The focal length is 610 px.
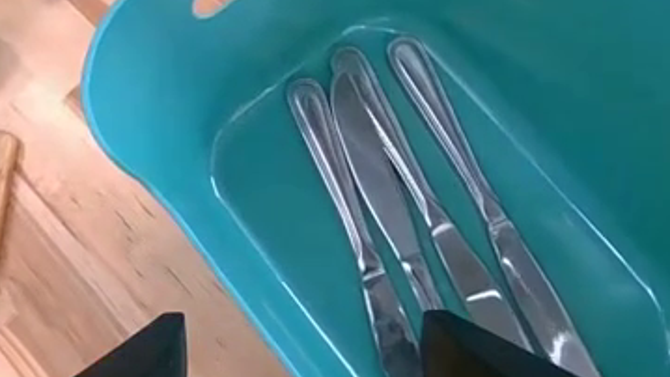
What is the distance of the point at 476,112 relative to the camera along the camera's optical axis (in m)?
0.334

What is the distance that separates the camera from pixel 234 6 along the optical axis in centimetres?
26.6

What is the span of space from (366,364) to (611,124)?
158 mm

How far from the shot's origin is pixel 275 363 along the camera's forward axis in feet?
0.999

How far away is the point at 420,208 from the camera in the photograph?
0.320m

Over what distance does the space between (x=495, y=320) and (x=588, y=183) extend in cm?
8.2

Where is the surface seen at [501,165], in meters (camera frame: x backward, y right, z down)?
(-0.328, 0.085, -0.011)

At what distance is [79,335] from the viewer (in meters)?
0.303

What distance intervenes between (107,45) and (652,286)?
27.5 cm

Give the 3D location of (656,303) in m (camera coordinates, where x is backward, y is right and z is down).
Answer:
(-0.311, 0.155, 0.057)

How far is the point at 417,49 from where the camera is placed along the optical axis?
340mm

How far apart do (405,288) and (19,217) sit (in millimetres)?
215

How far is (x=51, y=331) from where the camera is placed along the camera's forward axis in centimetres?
30.3

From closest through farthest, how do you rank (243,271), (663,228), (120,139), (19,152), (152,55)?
(120,139), (152,55), (243,271), (663,228), (19,152)

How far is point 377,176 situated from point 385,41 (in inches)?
3.00

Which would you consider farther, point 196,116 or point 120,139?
point 196,116

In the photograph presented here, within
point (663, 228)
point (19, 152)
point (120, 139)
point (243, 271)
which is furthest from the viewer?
point (19, 152)

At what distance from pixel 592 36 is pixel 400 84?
0.330ft

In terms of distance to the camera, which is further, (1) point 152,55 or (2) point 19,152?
(2) point 19,152

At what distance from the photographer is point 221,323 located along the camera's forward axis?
0.308 m

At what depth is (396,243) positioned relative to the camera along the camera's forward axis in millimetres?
315

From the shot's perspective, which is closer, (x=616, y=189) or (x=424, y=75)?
(x=616, y=189)

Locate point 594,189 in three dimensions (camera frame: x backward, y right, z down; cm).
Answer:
(-31.7, 12.7, 0.1)
